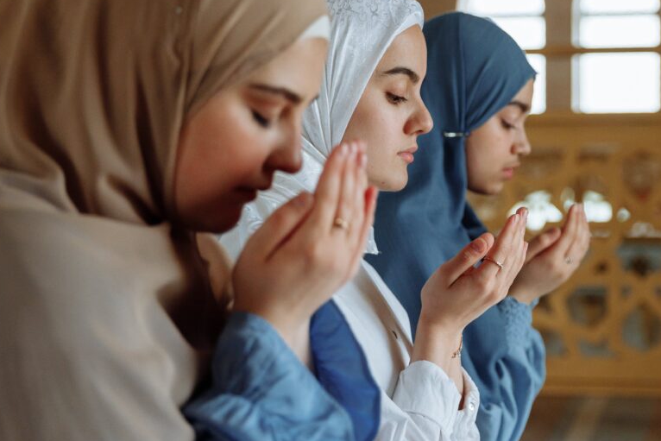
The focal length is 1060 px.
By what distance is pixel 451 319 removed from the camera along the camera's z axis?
4.23ft

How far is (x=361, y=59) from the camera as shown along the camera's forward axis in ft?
4.74

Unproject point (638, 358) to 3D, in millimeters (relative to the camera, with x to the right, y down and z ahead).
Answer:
(1202, 538, 4126)

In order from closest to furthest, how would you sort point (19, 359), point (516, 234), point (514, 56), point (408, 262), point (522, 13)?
1. point (19, 359)
2. point (516, 234)
3. point (408, 262)
4. point (514, 56)
5. point (522, 13)

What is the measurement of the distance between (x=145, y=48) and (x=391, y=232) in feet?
3.29

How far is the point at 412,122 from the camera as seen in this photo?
1.43 metres

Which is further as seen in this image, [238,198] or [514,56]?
[514,56]

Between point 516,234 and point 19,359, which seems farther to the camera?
point 516,234

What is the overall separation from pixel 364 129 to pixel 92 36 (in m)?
0.64

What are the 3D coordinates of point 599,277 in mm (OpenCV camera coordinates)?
(1063, 225, 4186)

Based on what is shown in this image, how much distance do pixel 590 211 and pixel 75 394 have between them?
7475mm

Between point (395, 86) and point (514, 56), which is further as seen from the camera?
point (514, 56)

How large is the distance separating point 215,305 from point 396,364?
0.45 meters

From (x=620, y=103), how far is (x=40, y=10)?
10294 mm

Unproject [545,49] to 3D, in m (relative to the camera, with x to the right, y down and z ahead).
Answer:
(0.91, -0.73, 4.49)

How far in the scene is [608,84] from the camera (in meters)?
10.6

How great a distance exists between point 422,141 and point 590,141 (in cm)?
241

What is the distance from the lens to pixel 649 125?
4.15m

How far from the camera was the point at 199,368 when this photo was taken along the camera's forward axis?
2.71ft

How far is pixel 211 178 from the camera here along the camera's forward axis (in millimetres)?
841

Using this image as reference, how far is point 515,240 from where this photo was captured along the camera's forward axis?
4.60 ft

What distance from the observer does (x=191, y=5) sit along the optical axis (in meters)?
0.82

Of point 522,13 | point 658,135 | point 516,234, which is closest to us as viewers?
point 516,234
